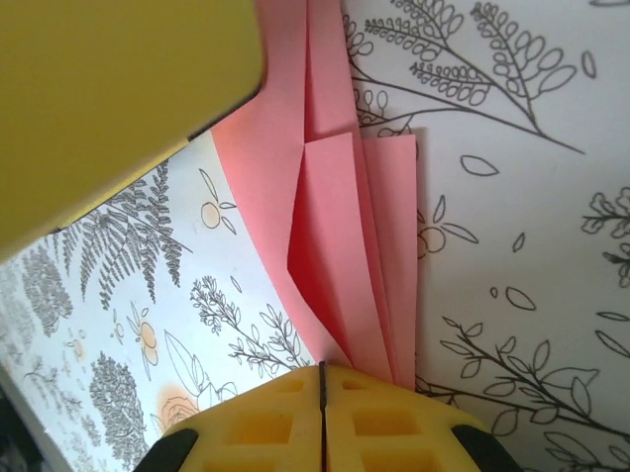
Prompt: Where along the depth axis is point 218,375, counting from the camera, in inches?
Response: 4.9 inches.

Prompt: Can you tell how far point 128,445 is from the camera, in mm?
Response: 181 millimetres.

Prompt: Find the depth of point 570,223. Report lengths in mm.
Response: 59 millimetres.

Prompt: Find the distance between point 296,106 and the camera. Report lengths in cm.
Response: 8.2 centimetres.

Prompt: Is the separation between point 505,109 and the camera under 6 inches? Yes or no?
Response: Yes.

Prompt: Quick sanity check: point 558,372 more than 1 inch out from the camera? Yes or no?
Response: Yes.

